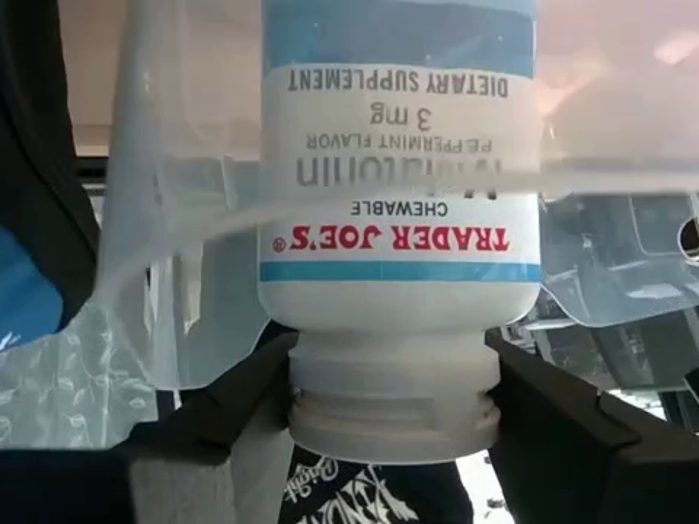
### What depth would a depth sensor at the camera report for the point at (552, 433)?
1) 4.8 cm 2) 3.3 cm 3) 7.2 cm 4) 2.2 cm
3

### what depth is the point at (48, 270) at
1) 89.4 cm 2) 10.2 cm 3) 21.1 cm 4) 43.4 cm
2

### How far off is the point at (437, 409) from whoever took this picture?
1) 3.9 cm 2) 7.7 cm
2

### distance camera the point at (326, 396)
1) 8.0 cm 2) 11.6 cm
1

### For this image, determine the depth of the point at (469, 227).
1) 2.8 cm 2) 7.5 cm 3) 4.6 cm 4) 12.2 cm
2

### What's the camera's distance to the point at (673, 465)?
1) 2.0 cm 2) 1.3 cm 3) 3.2 cm 4) 5.0 cm
4

